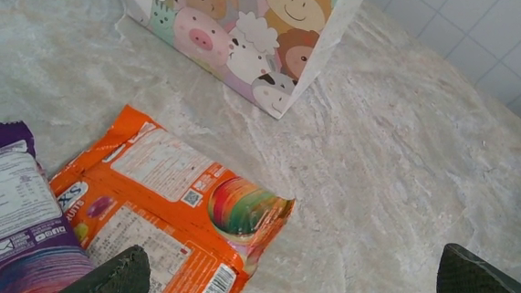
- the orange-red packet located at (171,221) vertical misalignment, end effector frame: down 9 centimetres
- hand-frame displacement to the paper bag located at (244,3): left 4 centimetres, up 4 centimetres and forward 26 centimetres
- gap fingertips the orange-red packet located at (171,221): 18 centimetres
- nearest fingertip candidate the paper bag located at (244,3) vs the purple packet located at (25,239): the purple packet
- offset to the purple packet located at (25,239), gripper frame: left 16 centimetres, down 8 centimetres and forward 9 centimetres
